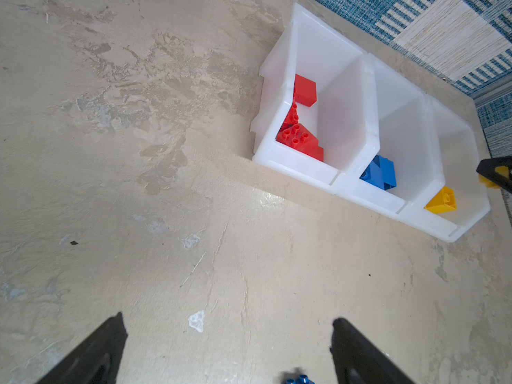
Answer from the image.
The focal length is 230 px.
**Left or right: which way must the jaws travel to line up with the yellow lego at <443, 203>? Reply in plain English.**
Aligning the TCP with the yellow lego at <443, 203> requires a shift to the right.

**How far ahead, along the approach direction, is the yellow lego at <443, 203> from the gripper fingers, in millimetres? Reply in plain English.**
Looking down the gripper's axis, the fingertips are behind the yellow lego at <443, 203> by 253 mm.

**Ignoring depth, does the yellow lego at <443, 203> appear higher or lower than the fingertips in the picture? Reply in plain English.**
In the picture, the yellow lego at <443, 203> appears higher than the fingertips.

